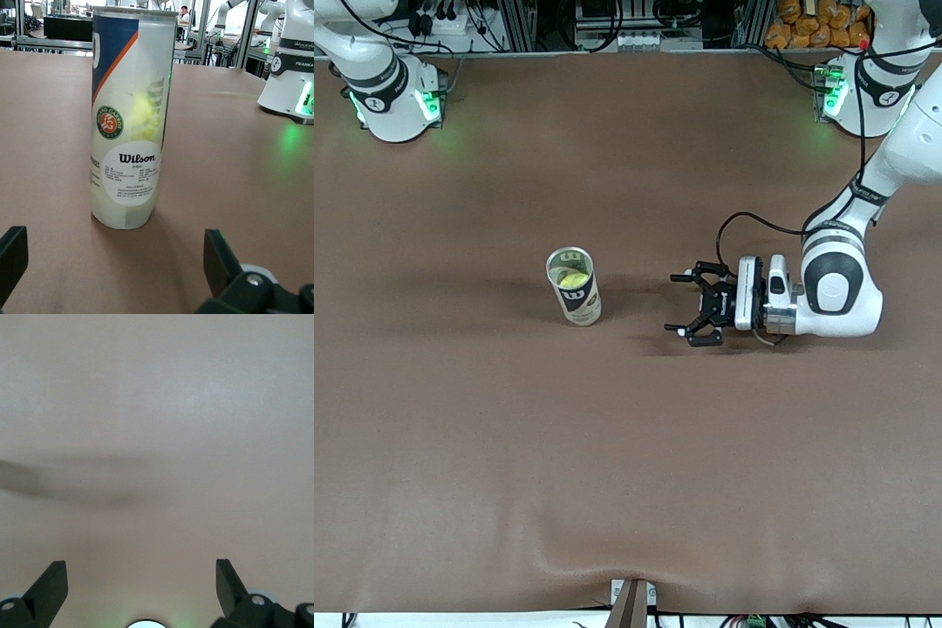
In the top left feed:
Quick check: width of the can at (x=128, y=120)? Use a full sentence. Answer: To grasp the can at (x=128, y=120), the gripper must open about 2.7 inches.
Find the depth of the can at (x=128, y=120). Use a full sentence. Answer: From the viewpoint of this photo, the can at (x=128, y=120) is 10.3 inches away.
